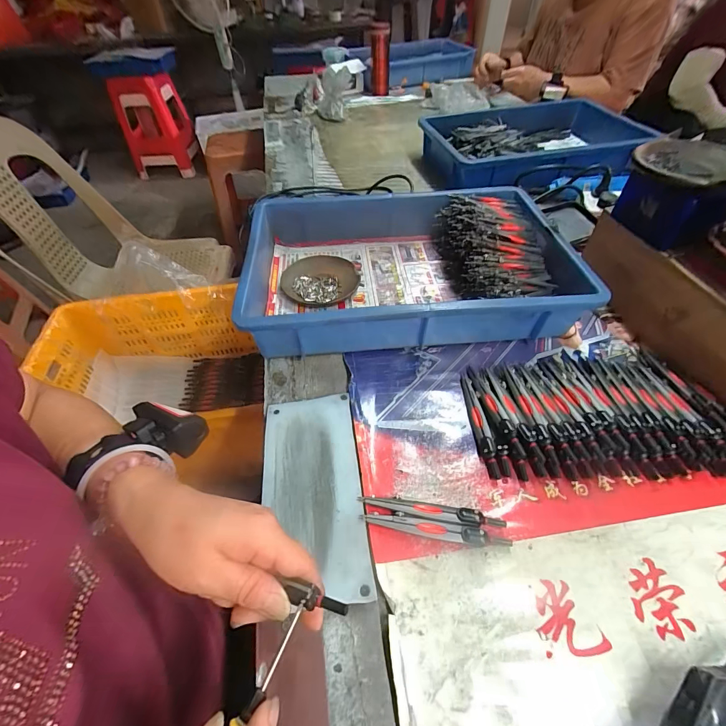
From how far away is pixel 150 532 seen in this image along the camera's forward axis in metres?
0.212

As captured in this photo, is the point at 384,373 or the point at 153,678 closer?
the point at 153,678

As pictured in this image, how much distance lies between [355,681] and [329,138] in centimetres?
111.5

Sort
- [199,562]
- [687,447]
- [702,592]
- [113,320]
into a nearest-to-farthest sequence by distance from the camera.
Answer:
[199,562], [702,592], [687,447], [113,320]

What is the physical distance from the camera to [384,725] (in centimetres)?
23.7

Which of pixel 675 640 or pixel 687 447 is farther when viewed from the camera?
pixel 687 447

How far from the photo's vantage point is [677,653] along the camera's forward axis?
0.849 feet

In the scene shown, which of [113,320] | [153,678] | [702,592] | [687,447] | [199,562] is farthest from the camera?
[113,320]

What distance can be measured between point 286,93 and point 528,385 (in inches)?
54.81

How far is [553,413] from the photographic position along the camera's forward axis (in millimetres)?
371

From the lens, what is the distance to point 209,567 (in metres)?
0.207

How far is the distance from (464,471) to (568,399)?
14.8 cm

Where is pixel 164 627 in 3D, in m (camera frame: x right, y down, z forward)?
(-0.152, 0.203, 0.266)

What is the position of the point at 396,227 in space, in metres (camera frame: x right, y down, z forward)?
(0.056, -0.228, 0.585)

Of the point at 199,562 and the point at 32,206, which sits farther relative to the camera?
the point at 32,206

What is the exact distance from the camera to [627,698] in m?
0.244

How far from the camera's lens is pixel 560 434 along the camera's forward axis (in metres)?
0.348

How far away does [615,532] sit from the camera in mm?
312

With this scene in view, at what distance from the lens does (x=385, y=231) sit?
59.3 centimetres

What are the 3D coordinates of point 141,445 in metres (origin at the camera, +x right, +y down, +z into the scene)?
(-0.175, 0.065, 0.274)

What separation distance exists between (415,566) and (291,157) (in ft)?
3.098

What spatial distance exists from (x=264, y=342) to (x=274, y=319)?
52 mm

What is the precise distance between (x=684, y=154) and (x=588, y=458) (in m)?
0.402
